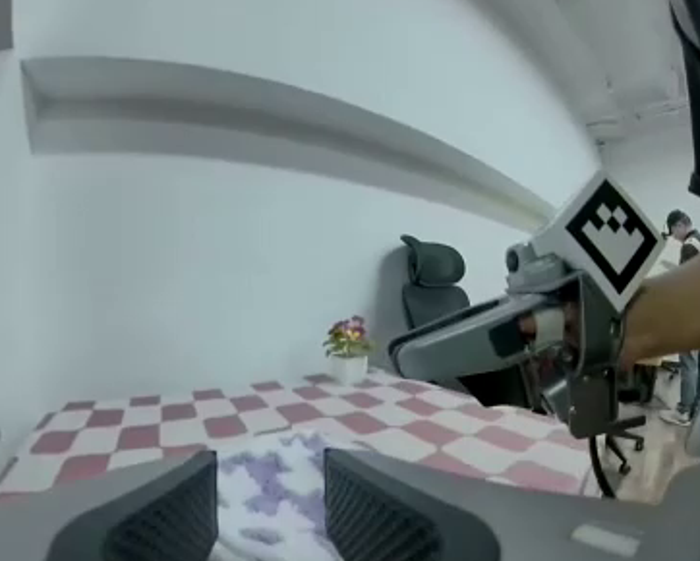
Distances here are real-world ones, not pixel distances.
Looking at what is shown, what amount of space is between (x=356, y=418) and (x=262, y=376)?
0.333 metres

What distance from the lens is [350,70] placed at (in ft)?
2.440

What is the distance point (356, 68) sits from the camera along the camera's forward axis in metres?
0.757

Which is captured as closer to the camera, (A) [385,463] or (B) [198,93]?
(A) [385,463]

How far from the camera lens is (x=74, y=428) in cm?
29.6

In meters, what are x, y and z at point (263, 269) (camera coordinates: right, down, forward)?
(-0.218, -0.030, 0.724)

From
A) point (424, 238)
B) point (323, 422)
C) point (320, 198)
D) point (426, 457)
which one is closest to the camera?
point (426, 457)

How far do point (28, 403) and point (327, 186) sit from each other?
940mm

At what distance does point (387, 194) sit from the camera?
1010 millimetres

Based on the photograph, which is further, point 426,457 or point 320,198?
point 320,198

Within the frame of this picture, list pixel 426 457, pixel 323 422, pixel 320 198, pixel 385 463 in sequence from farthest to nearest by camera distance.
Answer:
pixel 320 198 > pixel 323 422 > pixel 426 457 > pixel 385 463

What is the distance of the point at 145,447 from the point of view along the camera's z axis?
0.972 ft

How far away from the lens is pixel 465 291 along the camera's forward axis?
1.256m

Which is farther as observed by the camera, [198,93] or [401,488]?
[198,93]

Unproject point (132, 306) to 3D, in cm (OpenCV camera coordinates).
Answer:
(-47.4, 5.1, 52.4)

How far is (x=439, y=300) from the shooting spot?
0.983 meters

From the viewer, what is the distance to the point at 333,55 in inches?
28.00

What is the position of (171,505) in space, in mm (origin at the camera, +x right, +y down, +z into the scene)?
(-47, 64, 58)

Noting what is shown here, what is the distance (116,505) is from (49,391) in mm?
698

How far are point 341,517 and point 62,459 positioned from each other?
404 millimetres

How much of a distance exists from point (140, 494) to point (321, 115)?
88.5cm

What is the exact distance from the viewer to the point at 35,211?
15.72 inches

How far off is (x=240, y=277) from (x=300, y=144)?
0.436 metres
